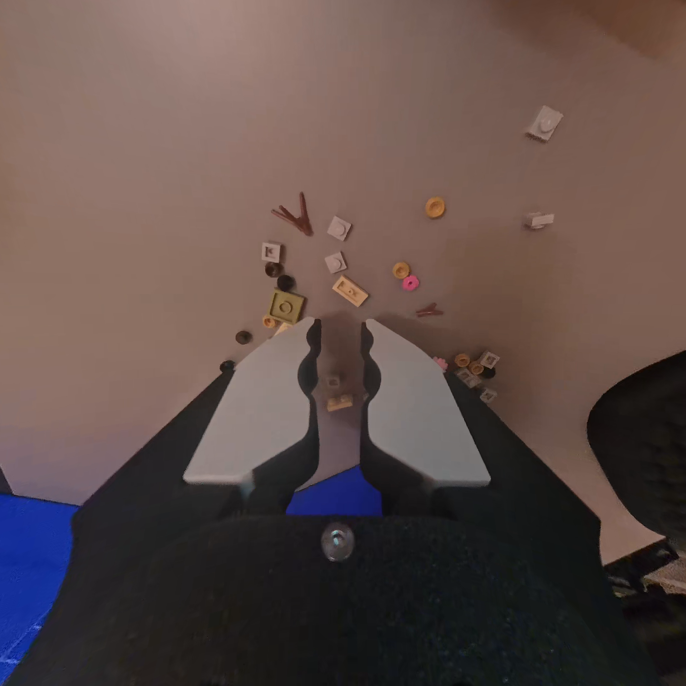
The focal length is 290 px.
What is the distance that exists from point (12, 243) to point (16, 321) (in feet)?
0.169

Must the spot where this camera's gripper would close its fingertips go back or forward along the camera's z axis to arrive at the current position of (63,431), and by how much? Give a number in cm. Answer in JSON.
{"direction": "forward", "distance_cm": 7.4}

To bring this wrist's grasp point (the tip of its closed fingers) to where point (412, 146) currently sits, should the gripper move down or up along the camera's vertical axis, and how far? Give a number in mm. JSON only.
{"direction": "up", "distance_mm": 67}

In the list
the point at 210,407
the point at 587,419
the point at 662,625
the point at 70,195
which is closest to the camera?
the point at 210,407

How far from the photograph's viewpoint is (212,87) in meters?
0.105

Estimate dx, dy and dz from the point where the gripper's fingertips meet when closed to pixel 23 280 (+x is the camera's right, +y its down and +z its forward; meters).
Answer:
(-0.166, -0.024, 0.007)

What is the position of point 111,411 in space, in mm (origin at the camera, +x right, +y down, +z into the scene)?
(-163, 48, 203)

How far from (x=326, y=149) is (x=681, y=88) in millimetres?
123

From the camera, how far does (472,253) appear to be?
13.1cm

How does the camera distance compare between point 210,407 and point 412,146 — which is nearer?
point 210,407

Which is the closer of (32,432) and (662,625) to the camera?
(32,432)

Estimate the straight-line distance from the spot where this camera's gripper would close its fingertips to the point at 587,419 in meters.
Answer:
0.170

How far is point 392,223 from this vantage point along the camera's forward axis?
0.416ft

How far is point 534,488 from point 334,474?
0.188m

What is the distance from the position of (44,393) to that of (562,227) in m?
0.318

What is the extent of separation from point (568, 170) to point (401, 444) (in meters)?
0.125

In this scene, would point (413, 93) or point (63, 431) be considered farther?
point (63, 431)

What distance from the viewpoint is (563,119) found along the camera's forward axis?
10.4 centimetres

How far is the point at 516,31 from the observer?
0.305ft

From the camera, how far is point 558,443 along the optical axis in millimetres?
195

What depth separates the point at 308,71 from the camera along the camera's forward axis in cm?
10.1

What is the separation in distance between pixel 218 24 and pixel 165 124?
0.038 m

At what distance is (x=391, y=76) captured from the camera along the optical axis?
10.1 cm

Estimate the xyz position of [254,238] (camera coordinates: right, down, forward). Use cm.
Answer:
(-4.1, -4.8, 13.3)

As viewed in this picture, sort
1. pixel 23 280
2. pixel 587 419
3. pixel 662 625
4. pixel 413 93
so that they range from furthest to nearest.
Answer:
pixel 662 625 → pixel 587 419 → pixel 23 280 → pixel 413 93

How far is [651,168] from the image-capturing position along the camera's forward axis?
110mm

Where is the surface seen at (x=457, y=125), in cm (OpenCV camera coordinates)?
(4.3, -8.1, 10.7)
